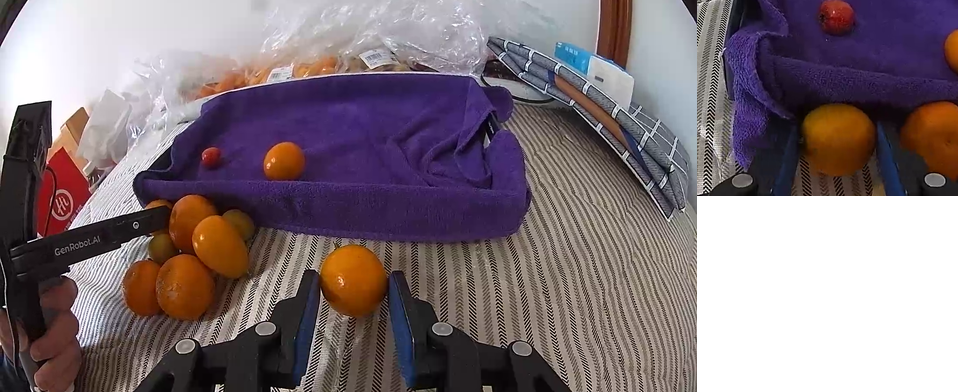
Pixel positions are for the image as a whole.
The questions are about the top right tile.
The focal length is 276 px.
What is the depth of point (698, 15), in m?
0.17
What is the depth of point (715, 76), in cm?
14.4
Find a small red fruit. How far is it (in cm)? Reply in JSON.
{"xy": [836, 16], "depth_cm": 17.2}
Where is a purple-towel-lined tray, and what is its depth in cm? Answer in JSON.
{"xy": [931, 88], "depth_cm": 13.3}
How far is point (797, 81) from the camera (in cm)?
11.6
